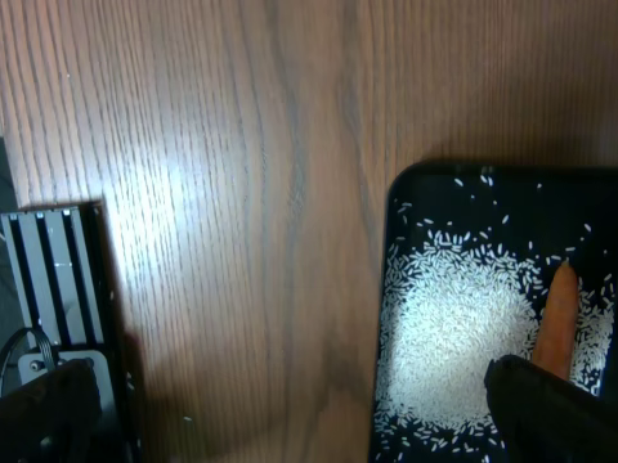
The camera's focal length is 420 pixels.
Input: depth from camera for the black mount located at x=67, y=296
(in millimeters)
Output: Estimated at 300 mm.
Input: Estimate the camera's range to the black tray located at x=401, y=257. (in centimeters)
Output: It's about 30.5 cm away.
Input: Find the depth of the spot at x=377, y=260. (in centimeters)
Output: Depth: 30.9 cm.
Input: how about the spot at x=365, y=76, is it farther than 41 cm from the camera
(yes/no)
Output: No
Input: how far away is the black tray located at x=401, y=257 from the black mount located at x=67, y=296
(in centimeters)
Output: About 24.7 cm, straight-line.
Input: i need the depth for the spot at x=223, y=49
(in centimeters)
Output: Somewhere near 28.2 cm.
